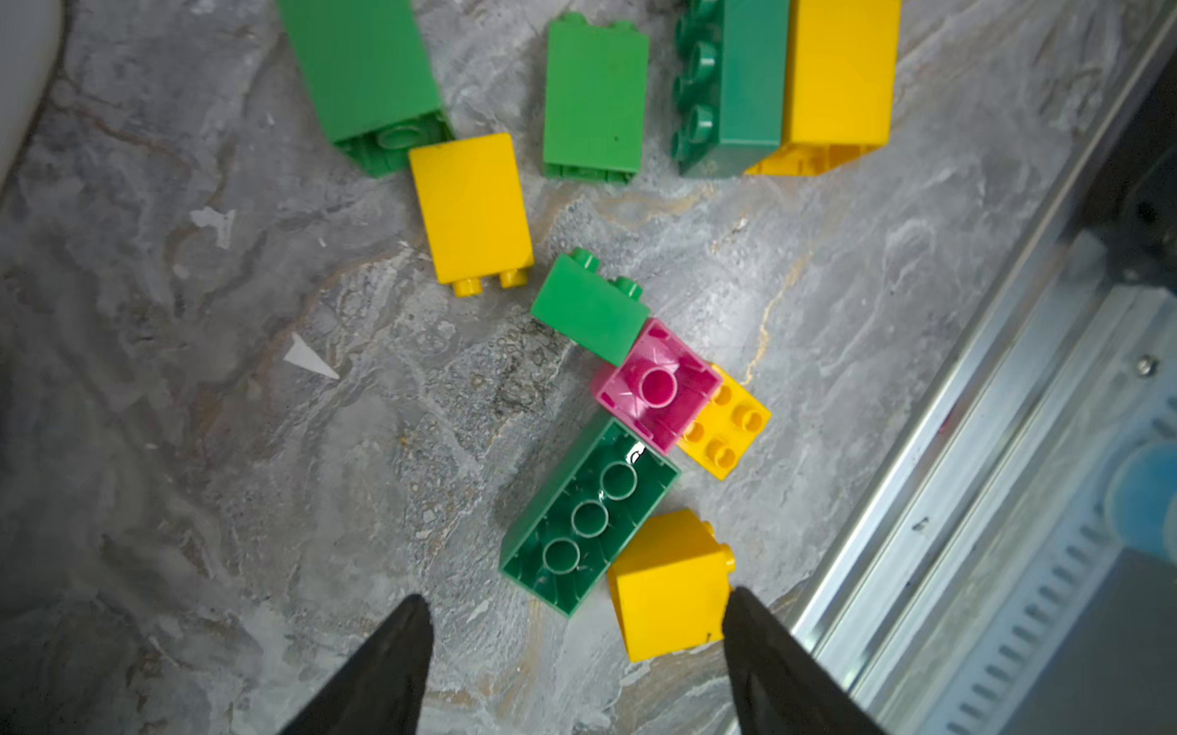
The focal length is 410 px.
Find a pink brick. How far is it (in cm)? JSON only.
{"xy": [664, 384], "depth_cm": 14.1}
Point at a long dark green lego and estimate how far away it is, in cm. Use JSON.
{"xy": [357, 41], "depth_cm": 10.5}
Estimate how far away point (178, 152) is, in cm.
13.2
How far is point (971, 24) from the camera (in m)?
0.153
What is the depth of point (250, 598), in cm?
15.7
